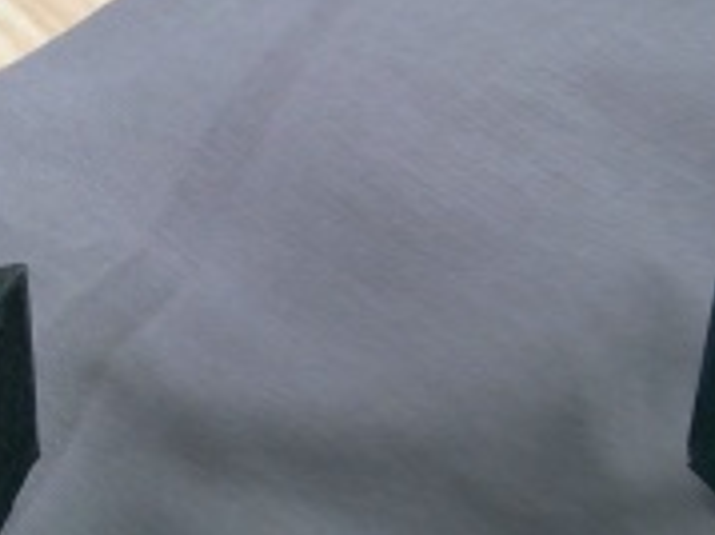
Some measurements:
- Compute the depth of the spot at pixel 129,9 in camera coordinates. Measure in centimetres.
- Approximately 18.1 cm.
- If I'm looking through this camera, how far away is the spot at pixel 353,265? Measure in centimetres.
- Approximately 15.4 cm.
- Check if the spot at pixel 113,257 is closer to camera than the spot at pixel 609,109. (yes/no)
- Yes.
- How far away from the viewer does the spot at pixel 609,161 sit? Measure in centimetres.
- Approximately 16.8 cm.
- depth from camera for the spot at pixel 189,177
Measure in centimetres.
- Approximately 16.1 cm.
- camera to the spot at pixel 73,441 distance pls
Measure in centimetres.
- Approximately 13.5 cm.
